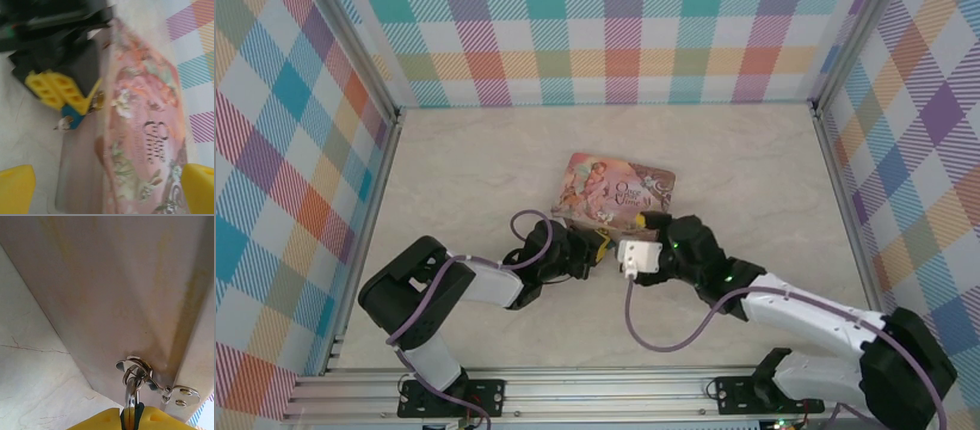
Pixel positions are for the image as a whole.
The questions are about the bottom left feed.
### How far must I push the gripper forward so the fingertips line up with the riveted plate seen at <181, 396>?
approximately 0.7 cm

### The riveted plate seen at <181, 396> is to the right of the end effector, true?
yes

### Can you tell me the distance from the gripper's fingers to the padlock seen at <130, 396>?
approximately 1.6 cm

